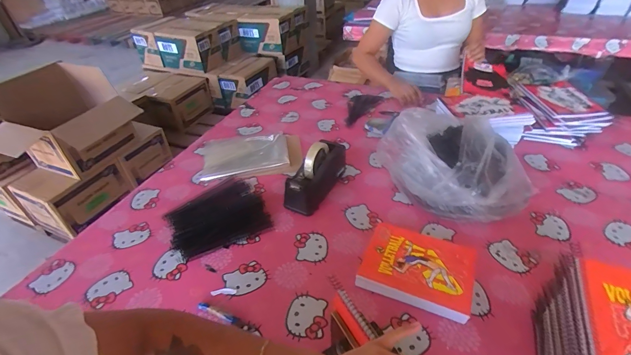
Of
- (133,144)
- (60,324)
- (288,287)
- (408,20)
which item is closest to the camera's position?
(60,324)

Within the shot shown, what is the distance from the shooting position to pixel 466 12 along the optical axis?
1.286 m

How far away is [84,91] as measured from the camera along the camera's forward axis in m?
1.862

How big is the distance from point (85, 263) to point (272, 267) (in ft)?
1.414

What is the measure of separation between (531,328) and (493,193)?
0.256 m

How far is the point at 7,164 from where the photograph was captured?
1858 mm

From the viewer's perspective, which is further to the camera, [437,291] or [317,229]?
[317,229]

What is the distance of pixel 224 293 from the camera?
651 millimetres

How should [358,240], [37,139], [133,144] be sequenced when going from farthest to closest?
[133,144] → [37,139] → [358,240]

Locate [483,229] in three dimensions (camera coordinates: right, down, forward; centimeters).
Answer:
(37.9, 11.7, 73.4)

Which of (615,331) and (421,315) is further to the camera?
(421,315)

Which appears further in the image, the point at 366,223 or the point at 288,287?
the point at 366,223

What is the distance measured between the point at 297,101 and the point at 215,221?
71.3 cm

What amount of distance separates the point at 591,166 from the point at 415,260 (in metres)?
0.681

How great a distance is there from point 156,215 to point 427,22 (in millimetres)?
1208

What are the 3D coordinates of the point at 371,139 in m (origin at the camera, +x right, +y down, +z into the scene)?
(0.185, -0.128, 1.085)

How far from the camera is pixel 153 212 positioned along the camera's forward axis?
85.3 cm

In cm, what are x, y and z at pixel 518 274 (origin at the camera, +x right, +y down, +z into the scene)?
(40.9, 19.5, 65.5)

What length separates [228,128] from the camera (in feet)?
3.749

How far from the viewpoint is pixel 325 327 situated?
581mm

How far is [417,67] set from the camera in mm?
1413

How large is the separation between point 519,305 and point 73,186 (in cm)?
221.8

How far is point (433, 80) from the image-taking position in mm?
1357
